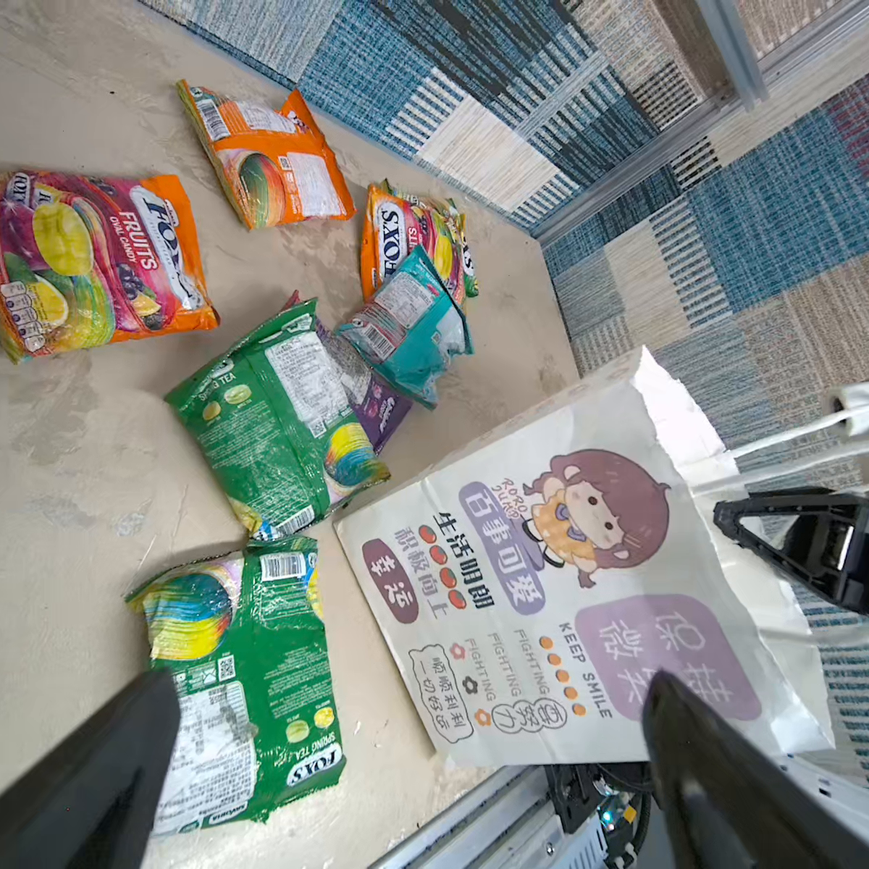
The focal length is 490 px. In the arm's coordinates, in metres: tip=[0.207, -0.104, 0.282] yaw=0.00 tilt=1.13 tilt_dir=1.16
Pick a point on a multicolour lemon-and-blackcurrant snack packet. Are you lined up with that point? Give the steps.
Multicolour lemon-and-blackcurrant snack packet: pixel (80, 248)
Going straight down, the gripper lands at: (87, 711)
Offset right in the picture ≈ -0.082 m
Offset up in the picture ≈ 0.247 m
Picture right, in the arm's axes = (cos(yaw), sin(yaw)) = (cos(0.00), sin(0.00)) = (1.000, 0.000)
Picture up, in the arm's axes = (-sin(yaw), cos(yaw)) = (0.000, 1.000)
Move = offset right × picture right + offset up × picture up = -0.082 × (1.000, 0.000) + 0.247 × (0.000, 1.000) = (-0.082, 0.247) m
Goal = tip + move = (0.207, -0.104) + (-0.082, 0.247) = (0.125, 0.143) m
Length of the move = √((-0.082)² + 0.247²) = 0.260 m
Lined up (within 0.02 m)? 0.260 ≥ 0.02, so no
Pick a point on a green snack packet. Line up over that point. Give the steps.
Green snack packet: pixel (234, 613)
Going straight down, the gripper lands at: (87, 711)
Offset right in the picture ≈ 0.067 m
Offset up in the picture ≈ 0.052 m
Picture right, in the arm's axes = (cos(yaw), sin(yaw)) = (cos(0.00), sin(0.00)) = (1.000, 0.000)
Picture up, in the arm's axes = (-sin(yaw), cos(yaw)) = (0.000, 1.000)
Move = offset right × picture right + offset up × picture up = 0.067 × (1.000, 0.000) + 0.052 × (0.000, 1.000) = (0.067, 0.052) m
Goal = tip + move = (0.207, -0.104) + (0.067, 0.052) = (0.274, -0.052) m
Length of the move = √(0.067² + 0.052²) = 0.085 m
Lined up before the move (within 0.02 m)? 0.085 ≥ 0.02, so no
